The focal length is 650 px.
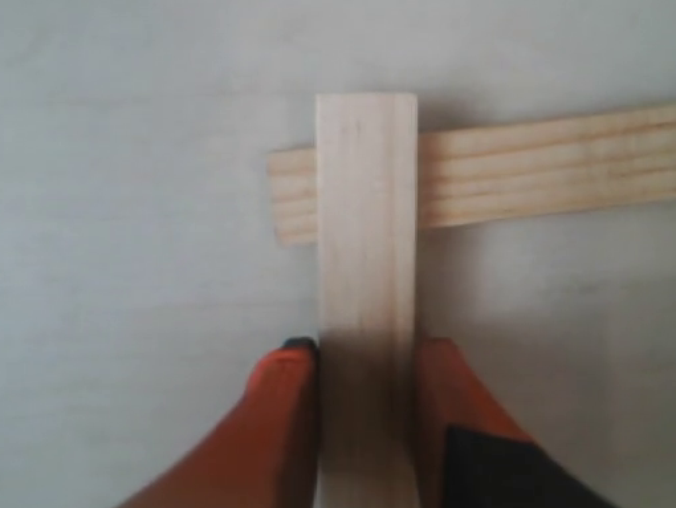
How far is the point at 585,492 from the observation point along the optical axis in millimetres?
73

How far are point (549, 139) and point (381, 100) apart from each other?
0.119ft

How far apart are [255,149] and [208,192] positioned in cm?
1.2

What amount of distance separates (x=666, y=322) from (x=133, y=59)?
0.12 metres

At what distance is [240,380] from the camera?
0.430 feet

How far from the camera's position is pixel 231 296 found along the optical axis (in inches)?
5.08

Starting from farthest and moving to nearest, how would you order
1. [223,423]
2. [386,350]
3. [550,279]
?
[550,279] → [386,350] → [223,423]

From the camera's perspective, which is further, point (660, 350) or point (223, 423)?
point (660, 350)

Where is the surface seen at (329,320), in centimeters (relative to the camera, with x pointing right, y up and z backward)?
(-0.1, -1.1, -10.8)

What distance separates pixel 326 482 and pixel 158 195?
6.1cm

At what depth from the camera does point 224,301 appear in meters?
0.13

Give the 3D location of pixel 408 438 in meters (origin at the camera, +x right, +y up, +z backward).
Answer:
(0.012, -0.031, -0.111)

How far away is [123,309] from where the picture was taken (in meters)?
0.13

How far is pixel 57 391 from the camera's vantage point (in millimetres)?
130

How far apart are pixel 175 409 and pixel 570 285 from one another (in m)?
0.08

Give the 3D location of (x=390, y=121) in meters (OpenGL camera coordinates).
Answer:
(0.009, 0.022, -0.105)

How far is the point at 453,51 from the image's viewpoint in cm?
12.5

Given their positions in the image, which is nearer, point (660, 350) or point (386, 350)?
point (386, 350)

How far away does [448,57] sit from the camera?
125 millimetres

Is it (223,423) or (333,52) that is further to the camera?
(333,52)

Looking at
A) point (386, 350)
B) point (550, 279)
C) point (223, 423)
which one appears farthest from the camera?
point (550, 279)

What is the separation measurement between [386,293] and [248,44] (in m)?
0.06

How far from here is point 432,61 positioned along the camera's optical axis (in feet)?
0.41
